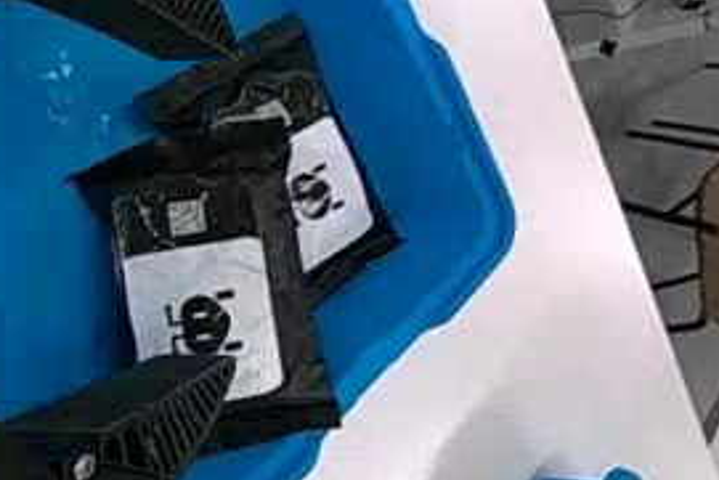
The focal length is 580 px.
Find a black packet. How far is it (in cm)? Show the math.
Location: (189, 192)
Edge pixels: (176, 137), (245, 445)
Size in pixels = √((245 − 176)² + (445 − 137)²) = 316 px
Actual size ≈ 13.5 cm
Distance from the camera = focal length × actual size ÷ size in pixels = 580 × 13.5 ÷ 316 = 24.8 cm
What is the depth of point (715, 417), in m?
2.418
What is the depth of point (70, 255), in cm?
24.6
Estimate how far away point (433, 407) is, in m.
0.393
